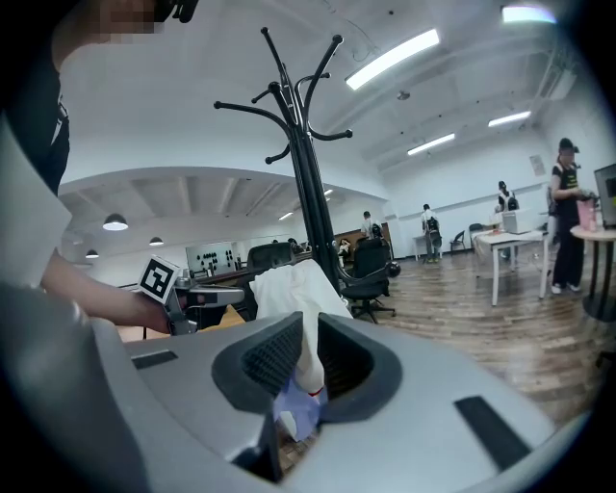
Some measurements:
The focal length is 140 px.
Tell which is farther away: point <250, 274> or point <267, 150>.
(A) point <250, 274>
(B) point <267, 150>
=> (B) point <267, 150>
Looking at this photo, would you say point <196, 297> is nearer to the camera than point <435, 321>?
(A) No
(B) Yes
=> (B) Yes
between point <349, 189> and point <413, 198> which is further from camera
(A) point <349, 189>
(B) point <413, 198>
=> (B) point <413, 198>
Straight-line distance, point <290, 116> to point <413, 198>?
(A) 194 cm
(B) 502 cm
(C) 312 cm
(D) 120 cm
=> (B) 502 cm
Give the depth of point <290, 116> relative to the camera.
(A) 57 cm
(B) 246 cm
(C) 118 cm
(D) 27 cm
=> (D) 27 cm
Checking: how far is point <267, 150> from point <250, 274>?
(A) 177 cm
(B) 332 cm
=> (A) 177 cm
